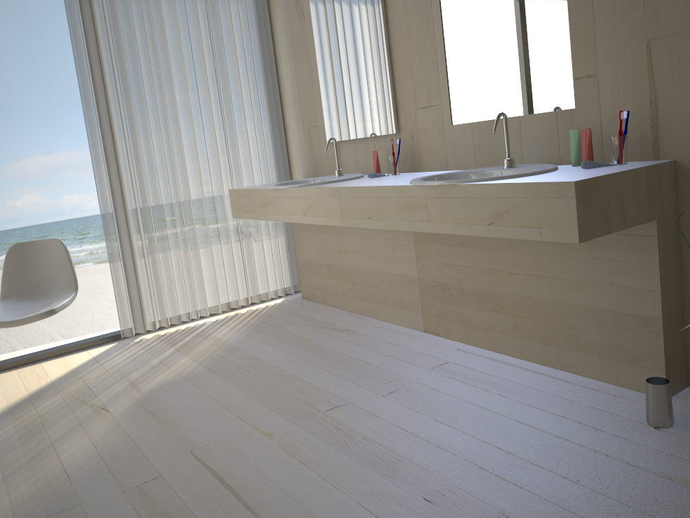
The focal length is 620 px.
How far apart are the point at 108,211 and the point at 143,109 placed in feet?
1.99

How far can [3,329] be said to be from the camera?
12427 mm

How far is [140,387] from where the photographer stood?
9.16 feet

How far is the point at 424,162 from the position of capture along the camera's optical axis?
9.81ft

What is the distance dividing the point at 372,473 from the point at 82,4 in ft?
9.41

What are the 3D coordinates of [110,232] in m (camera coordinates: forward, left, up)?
(3.42, 1.30, 0.15)

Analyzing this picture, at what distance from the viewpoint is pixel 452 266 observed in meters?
2.78

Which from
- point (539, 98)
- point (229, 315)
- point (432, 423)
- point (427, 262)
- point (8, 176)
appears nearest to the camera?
point (432, 423)

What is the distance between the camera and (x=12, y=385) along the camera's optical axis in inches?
119

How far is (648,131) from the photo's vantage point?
80.2 inches

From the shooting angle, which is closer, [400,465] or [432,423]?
[400,465]

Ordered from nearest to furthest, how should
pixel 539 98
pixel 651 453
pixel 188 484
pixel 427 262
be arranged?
pixel 651 453 < pixel 188 484 < pixel 539 98 < pixel 427 262

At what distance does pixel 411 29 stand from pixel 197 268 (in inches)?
73.3

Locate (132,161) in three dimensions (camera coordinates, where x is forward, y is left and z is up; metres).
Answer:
(3.49, 1.21, 0.55)

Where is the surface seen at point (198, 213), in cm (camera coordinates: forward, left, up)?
(371, 88, 27)

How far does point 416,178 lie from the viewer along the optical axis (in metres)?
2.44

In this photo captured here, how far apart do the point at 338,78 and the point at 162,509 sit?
2399 millimetres

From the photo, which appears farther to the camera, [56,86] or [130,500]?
[56,86]

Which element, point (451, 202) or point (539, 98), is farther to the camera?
point (539, 98)

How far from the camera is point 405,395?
2.34m

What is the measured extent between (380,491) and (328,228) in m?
2.04

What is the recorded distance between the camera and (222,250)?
384 cm

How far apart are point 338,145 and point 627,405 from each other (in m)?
2.14
